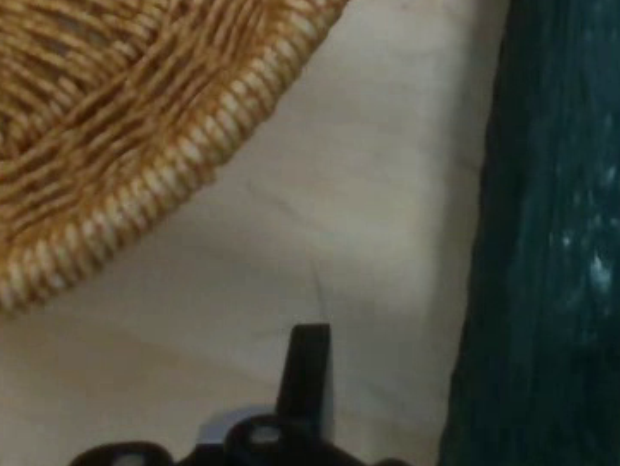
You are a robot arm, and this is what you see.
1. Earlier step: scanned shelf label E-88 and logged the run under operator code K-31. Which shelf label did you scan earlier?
The shelf label I scanned was E-88.
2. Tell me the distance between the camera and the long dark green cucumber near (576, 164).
8.5 inches
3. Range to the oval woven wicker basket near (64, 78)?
9.8 inches
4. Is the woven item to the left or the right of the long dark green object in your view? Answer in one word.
Left
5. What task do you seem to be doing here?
I may be about to move something into or out of the basket, but nothing is clearly being held yet.
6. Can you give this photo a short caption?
Woven basket and dark green object
